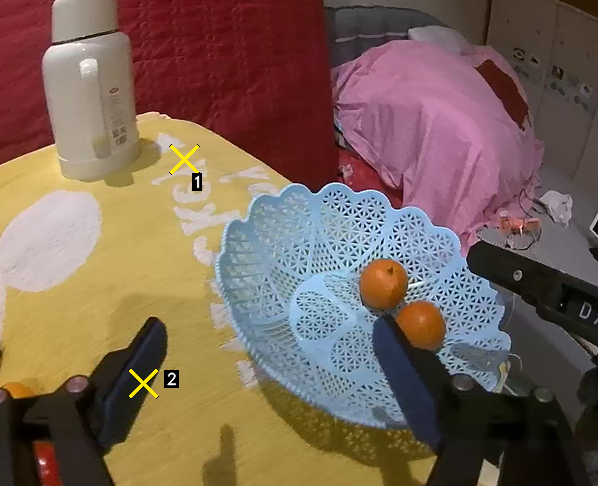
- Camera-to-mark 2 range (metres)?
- 0.082 m
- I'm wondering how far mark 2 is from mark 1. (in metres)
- 0.354 m
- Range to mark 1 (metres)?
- 0.383 m
